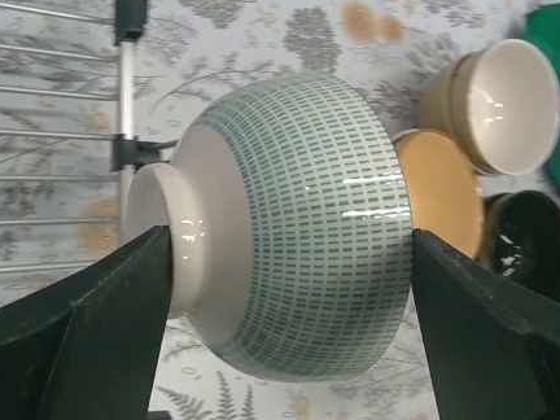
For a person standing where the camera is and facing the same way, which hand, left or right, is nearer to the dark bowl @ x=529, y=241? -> Right.
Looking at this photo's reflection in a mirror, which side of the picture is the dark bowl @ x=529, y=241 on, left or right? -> Left.
